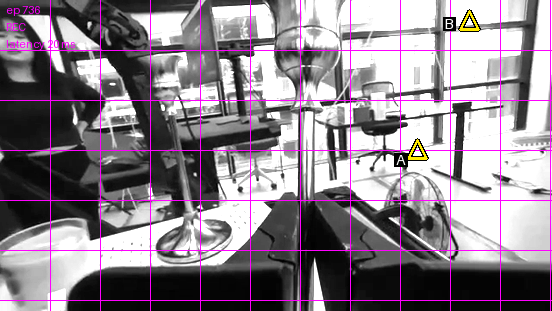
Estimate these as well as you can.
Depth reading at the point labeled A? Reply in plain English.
The point labeled A is at a depth of 3.60 metres.
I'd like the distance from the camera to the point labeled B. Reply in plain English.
As far as I can tell, the point labeled B is 3.59 metres from the camera.
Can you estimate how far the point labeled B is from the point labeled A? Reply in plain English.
The point labeled A and the point labeled B sit about 1.81 metres from each other.
